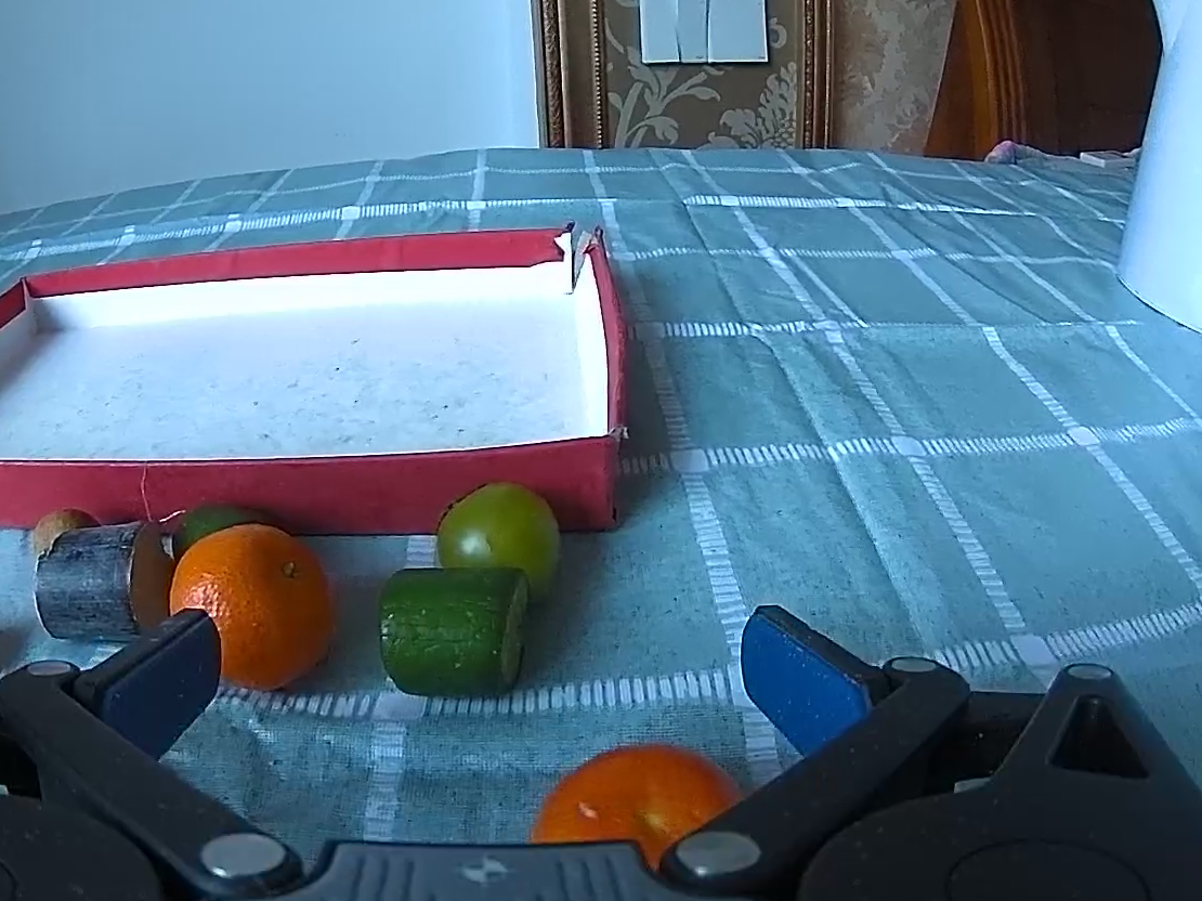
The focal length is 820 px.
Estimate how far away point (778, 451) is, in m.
0.284
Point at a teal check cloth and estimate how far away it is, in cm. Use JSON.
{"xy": [909, 417], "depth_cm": 29.8}
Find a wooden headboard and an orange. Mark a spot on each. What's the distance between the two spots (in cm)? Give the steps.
Wooden headboard: pixel (1053, 40), depth ≈ 91.9 cm
Orange: pixel (259, 583), depth ≈ 19.1 cm
Gap in the image plane ≈ 112.2 cm
Depth gap = 91.9 − 19.1 = 72.8 cm
Distance = √(gap in the image plane² + depth gap²) = √(112.2² + 72.8²) = 133.7 cm
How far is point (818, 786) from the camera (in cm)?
6.4
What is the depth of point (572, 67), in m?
0.862
